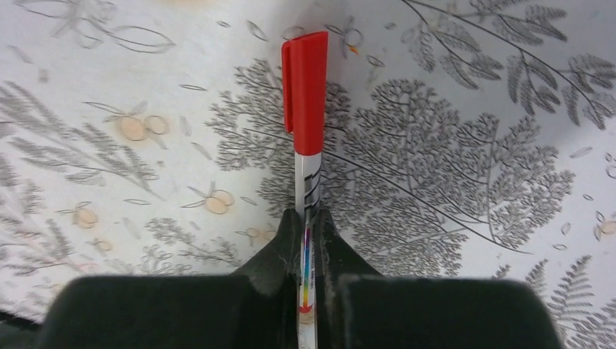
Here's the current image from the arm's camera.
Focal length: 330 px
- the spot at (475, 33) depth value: 10.8 centimetres
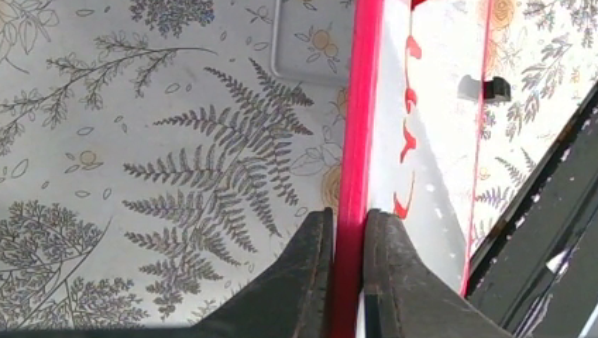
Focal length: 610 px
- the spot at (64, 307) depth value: 33.3 centimetres
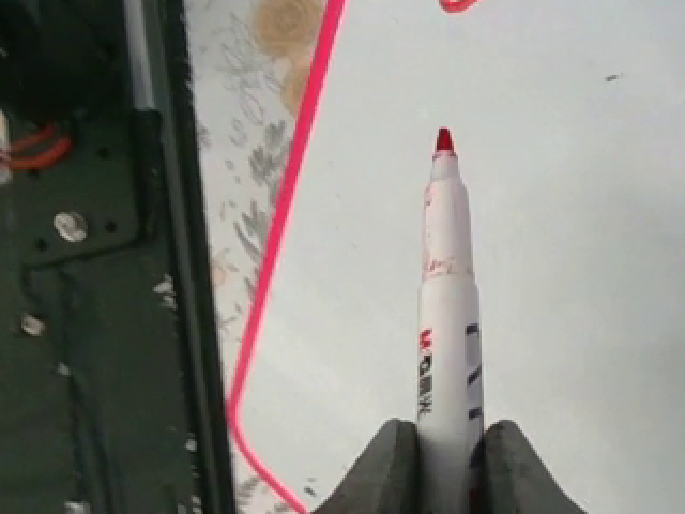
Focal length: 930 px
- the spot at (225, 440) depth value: 45.6 centimetres
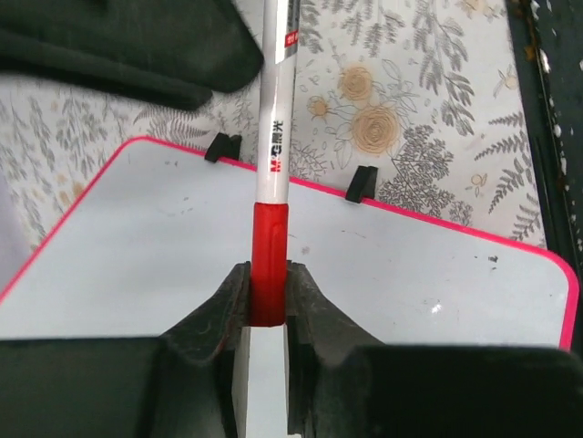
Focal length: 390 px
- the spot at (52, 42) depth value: 7.2 centimetres
